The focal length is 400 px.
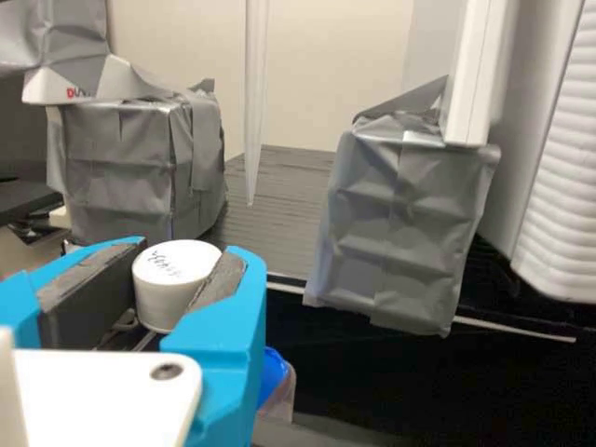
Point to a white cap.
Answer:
(178,276)

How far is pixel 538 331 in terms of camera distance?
0.28 meters

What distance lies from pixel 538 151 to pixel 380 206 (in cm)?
9.0

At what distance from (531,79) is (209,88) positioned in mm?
302

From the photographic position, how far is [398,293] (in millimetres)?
257

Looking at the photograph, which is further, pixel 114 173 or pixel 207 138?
pixel 207 138

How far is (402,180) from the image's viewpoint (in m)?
0.23

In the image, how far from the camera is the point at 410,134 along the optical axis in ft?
0.74

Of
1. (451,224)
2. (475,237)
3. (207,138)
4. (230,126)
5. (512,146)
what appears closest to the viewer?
(451,224)

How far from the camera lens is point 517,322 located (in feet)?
0.91

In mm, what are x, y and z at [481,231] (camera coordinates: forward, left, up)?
(285, -128, -5)

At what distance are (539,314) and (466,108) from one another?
16.1cm

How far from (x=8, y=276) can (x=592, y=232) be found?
424 millimetres

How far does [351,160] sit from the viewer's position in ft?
0.76

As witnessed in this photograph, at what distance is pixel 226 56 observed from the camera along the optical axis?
33.55 inches

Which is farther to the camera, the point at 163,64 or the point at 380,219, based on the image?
the point at 163,64

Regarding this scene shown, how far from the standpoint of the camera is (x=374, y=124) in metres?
0.23

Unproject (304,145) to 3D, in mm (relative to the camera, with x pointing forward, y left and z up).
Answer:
(864, -15, 168)

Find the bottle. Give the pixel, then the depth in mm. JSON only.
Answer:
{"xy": [274, 380], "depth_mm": 234}
